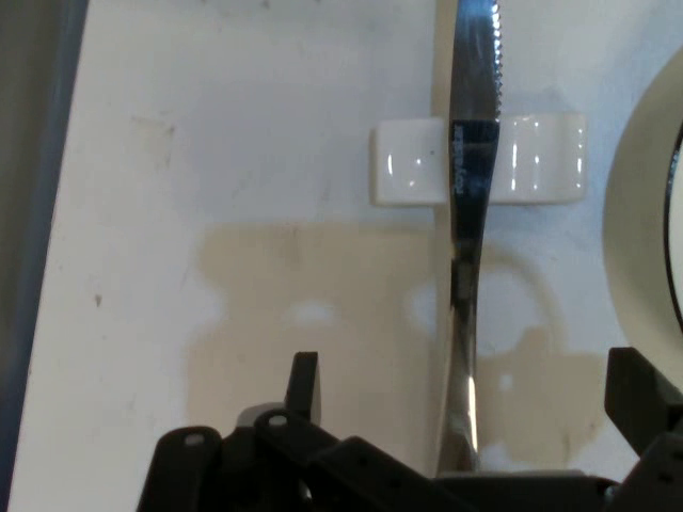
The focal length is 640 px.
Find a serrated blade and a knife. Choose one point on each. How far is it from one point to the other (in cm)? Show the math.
Serrated blade: pixel (477, 48), depth ≈ 23.8 cm
Knife: pixel (475, 82), depth ≈ 23.5 cm
Difference across the image ≈ 1.3 cm
Depth difference = 23.8 - 23.5 = 0.3 cm
Straight-line distance = sqrt(difference across the image^2 + depth difference^2) = sqrt(1.3^2 + 0.3^2) = 1.3 cm
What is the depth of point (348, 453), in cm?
11.0
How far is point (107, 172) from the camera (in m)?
0.272
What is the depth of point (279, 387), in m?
0.266
